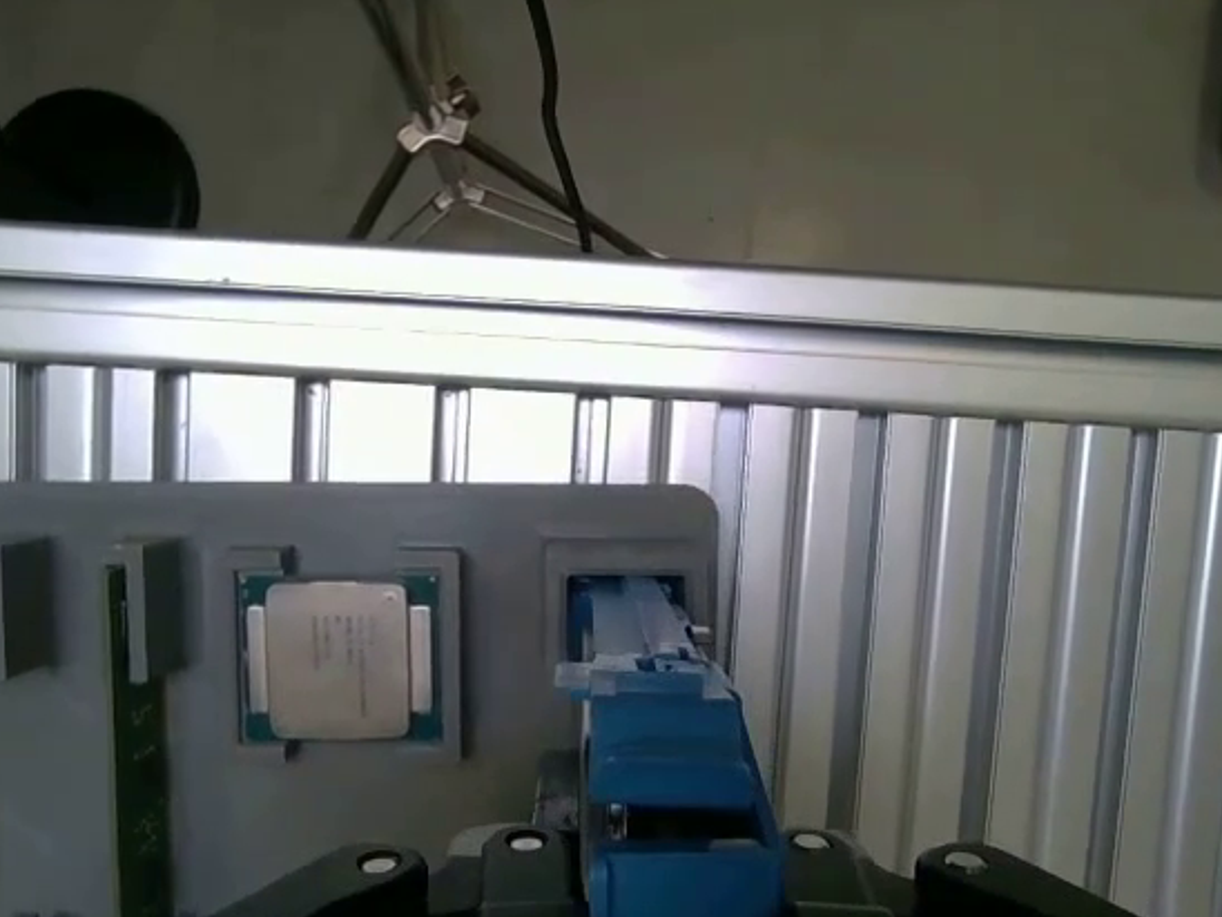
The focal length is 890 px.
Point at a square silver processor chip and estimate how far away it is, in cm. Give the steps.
Position in the image: (335, 636)
Edges: (336, 581), (336, 739)
Size in the image = 739 - 581 = 158 px
True size ~ 4.3 cm
Depth = focal length * true size / size in the image = 890 * 4.3 / 158 = 24.2 cm
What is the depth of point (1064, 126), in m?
1.042
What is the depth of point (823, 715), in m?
0.255
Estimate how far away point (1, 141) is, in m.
0.884
